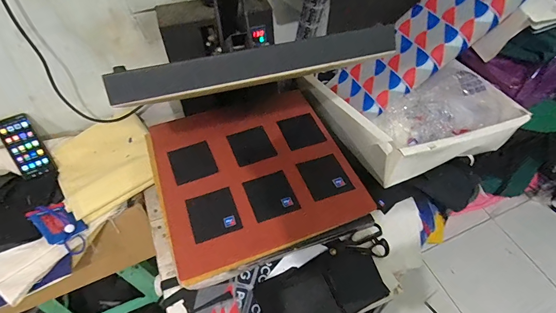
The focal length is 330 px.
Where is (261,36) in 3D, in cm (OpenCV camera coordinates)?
(-3.9, -28.2, 76.8)

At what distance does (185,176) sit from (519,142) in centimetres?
128.1

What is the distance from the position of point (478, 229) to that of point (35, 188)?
5.155 ft

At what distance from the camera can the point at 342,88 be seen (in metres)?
0.89

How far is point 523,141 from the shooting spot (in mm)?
1264

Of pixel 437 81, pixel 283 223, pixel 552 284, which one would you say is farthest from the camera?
pixel 552 284

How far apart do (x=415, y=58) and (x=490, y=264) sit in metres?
0.99

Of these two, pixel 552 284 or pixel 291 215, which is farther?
pixel 552 284

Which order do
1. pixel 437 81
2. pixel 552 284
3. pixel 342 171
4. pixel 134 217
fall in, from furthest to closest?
pixel 552 284
pixel 437 81
pixel 134 217
pixel 342 171

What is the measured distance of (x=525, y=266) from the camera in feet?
4.36

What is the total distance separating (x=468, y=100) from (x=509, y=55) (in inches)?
5.57

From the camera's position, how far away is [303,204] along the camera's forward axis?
63.8 centimetres

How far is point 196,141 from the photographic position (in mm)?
732

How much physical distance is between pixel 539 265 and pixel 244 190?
137.3cm

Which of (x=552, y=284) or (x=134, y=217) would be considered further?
(x=552, y=284)

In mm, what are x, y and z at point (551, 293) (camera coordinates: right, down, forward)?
(1051, 525, 1258)

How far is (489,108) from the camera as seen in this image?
867mm

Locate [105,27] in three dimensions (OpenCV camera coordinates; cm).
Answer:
(-40.0, -30.0, 75.8)

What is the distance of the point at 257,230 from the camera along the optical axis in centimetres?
60.9

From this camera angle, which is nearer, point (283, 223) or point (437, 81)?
point (283, 223)

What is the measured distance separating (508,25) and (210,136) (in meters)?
0.73

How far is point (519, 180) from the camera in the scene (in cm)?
139.1

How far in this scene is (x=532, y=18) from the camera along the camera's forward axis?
0.77 meters
